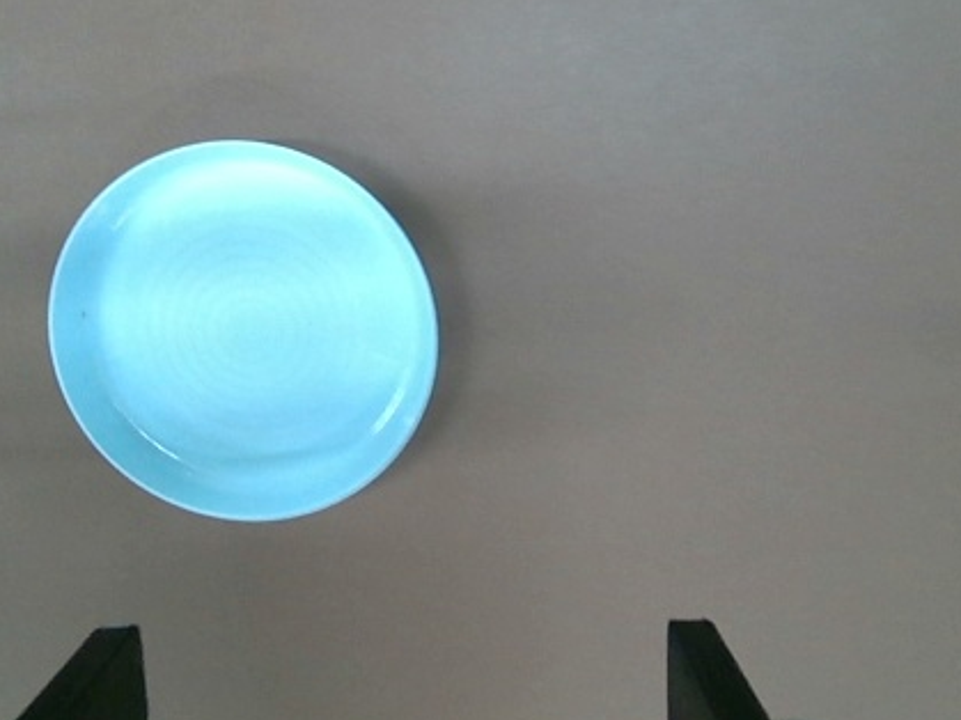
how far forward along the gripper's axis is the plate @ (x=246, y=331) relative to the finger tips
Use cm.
About 27.9 centimetres, forward only.

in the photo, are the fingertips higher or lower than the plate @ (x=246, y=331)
The fingertips are lower in the photo.

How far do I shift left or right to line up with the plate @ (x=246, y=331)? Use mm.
From here, 94 millimetres to the left.

